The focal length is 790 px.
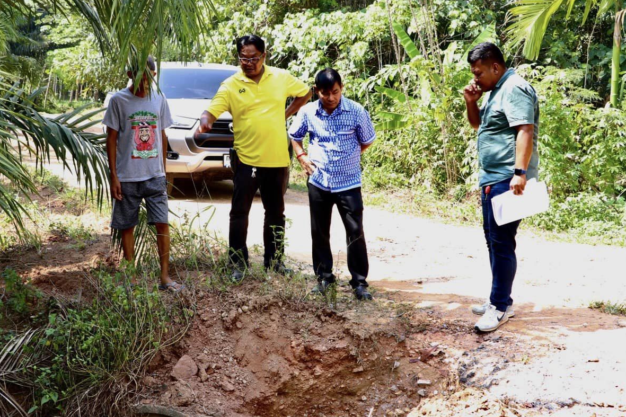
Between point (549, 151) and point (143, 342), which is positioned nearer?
point (143, 342)

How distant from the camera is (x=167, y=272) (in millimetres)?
5723

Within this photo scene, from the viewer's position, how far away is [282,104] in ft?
18.6

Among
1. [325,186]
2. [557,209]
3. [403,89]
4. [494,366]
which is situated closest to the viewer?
[494,366]

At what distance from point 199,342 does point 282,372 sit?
0.59m

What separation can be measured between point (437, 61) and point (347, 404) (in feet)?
24.0

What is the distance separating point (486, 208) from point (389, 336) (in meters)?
1.02

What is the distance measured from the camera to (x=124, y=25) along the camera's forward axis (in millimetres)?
4544

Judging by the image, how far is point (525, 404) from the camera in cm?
424

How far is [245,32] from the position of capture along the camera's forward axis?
15.0 meters

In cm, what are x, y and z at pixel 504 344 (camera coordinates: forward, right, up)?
(486, 115, -83)

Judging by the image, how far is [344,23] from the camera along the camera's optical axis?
1291 centimetres

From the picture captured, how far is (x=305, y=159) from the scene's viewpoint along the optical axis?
5.54 m

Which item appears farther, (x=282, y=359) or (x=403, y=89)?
(x=403, y=89)

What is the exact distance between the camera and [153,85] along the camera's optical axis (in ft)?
18.9

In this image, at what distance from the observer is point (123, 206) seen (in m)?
5.51

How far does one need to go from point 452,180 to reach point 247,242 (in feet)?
14.9

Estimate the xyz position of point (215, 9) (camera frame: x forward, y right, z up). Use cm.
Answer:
(505, -62, 127)

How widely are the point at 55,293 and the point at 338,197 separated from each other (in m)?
2.21

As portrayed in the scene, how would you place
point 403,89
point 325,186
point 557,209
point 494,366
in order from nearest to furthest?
point 494,366 → point 325,186 → point 557,209 → point 403,89

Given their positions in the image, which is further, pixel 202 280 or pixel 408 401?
pixel 202 280

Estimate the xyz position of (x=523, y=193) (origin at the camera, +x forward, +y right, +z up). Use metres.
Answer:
(4.71, 1.22, 0.08)

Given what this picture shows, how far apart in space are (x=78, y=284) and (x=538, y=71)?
7384 mm
